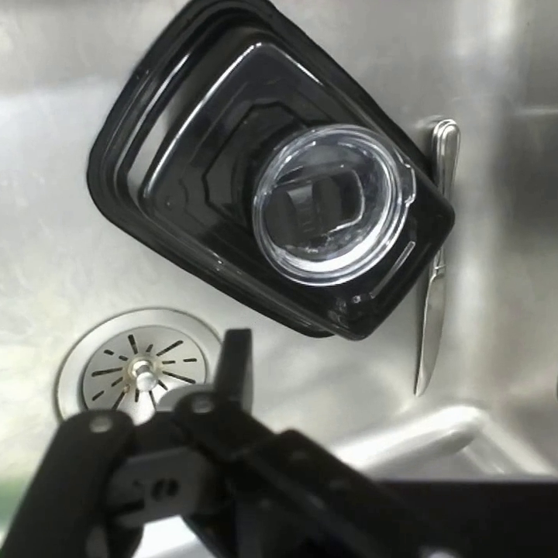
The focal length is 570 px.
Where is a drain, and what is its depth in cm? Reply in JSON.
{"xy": [145, 355], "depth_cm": 36.8}
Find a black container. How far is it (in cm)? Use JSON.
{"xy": [238, 84], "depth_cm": 26.9}
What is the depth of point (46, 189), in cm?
30.4
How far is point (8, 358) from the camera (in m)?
0.332
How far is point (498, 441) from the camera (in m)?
0.467
